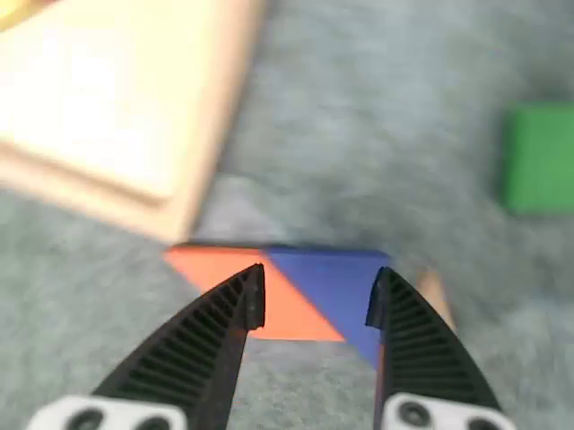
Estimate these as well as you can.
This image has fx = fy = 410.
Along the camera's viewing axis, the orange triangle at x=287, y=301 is 15.9cm out.
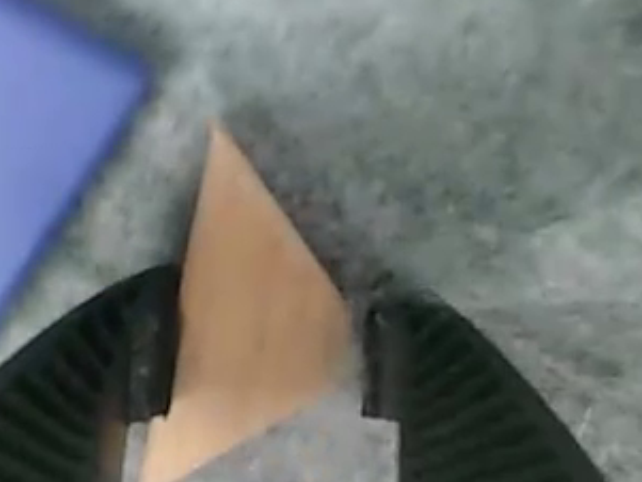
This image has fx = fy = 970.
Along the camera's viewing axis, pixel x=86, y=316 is 10.7cm out.
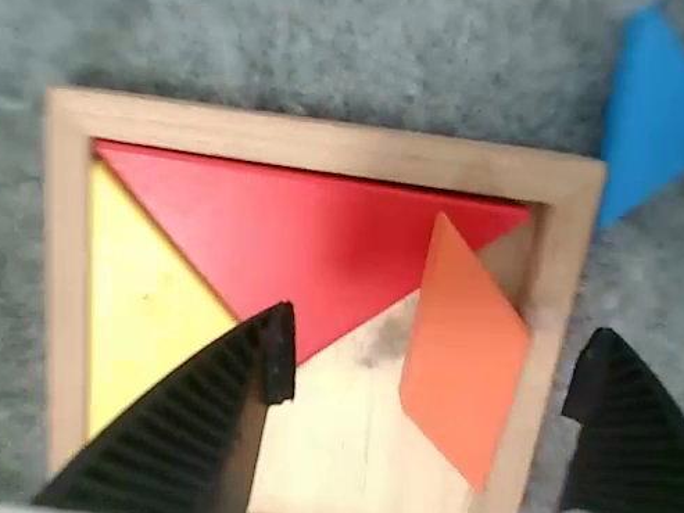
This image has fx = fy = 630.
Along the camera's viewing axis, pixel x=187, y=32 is 13.7cm out.
